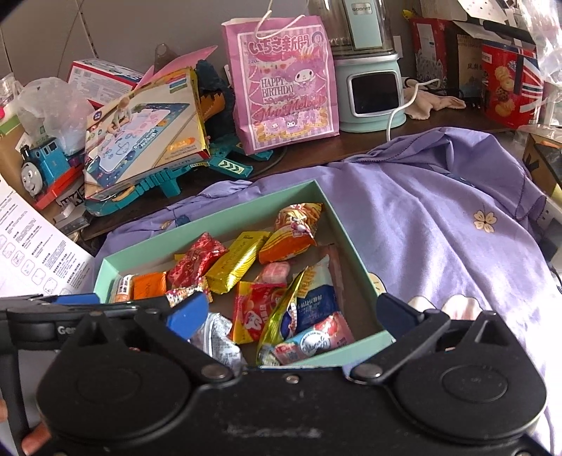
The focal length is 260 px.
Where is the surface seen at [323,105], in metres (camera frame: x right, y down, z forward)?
(0.069, -0.268, 0.505)

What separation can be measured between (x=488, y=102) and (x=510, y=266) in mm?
502

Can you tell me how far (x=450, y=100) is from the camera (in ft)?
1.84

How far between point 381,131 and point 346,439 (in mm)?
597

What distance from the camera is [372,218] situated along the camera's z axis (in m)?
0.36

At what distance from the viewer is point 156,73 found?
24.07 inches

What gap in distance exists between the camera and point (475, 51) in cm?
46.9

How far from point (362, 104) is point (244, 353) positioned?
516 millimetres

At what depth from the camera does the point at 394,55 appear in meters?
0.43

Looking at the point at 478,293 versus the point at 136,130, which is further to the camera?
the point at 136,130

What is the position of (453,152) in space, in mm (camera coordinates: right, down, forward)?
(295, -146, 394)

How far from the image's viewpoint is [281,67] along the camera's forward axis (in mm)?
397

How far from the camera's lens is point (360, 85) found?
0.47m

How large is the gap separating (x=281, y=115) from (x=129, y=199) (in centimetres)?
36.9

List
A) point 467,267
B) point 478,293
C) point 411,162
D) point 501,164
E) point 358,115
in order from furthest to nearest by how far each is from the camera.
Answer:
point 358,115, point 411,162, point 501,164, point 467,267, point 478,293

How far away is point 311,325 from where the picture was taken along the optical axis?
0.846ft

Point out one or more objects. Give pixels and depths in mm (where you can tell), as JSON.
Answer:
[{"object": "blue-and-white pouch", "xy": [313, 305], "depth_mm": 270}, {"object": "blue toy train", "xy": [42, 165]}, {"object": "toy box", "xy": [144, 133], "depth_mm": 470}, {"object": "pink gift bag", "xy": [285, 88], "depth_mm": 433}, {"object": "pale green appliance", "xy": [372, 91], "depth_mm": 482}, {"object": "lilac cloth", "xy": [422, 218], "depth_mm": 343}]

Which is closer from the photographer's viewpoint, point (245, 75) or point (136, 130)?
point (245, 75)
